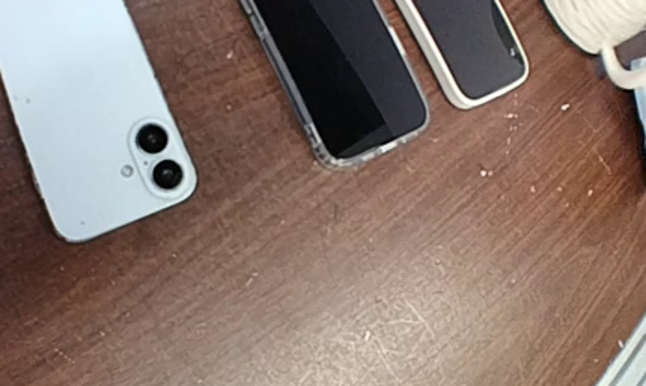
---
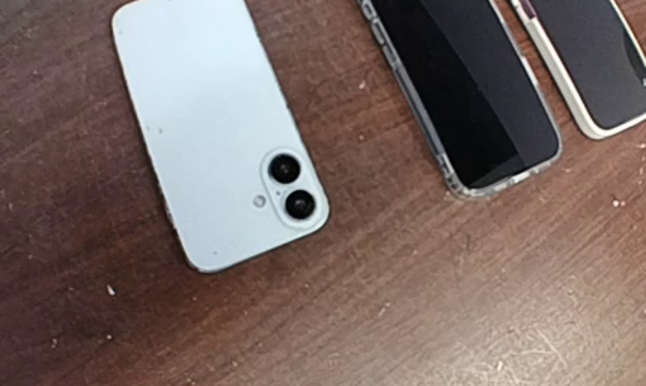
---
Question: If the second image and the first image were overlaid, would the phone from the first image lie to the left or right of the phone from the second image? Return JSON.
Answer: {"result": "left"}

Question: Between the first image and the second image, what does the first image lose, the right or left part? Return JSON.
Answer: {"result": "left"}

